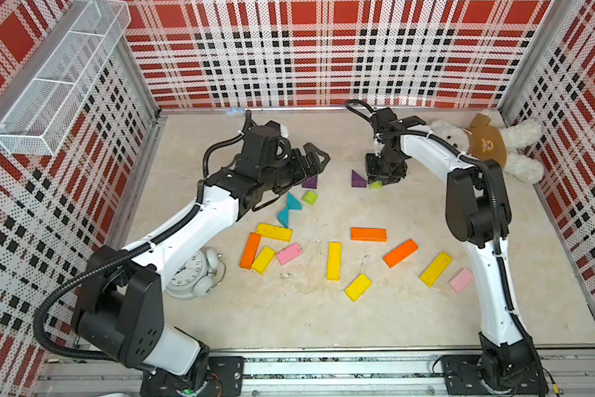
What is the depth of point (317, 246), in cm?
93.0
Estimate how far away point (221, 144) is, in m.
0.656
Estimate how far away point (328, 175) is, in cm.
106.8
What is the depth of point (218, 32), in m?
1.055
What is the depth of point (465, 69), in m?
1.173
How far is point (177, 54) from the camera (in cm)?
111.0
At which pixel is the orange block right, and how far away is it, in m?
(395, 256), 0.909 m
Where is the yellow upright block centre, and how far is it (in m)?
(334, 274), 0.877 m
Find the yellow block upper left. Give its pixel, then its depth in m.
(281, 234), 0.938 m
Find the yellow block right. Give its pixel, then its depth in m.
(434, 270), 0.885 m
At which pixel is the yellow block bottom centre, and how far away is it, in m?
(355, 291), 0.846 m
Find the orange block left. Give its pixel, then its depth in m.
(253, 243), 0.937 m
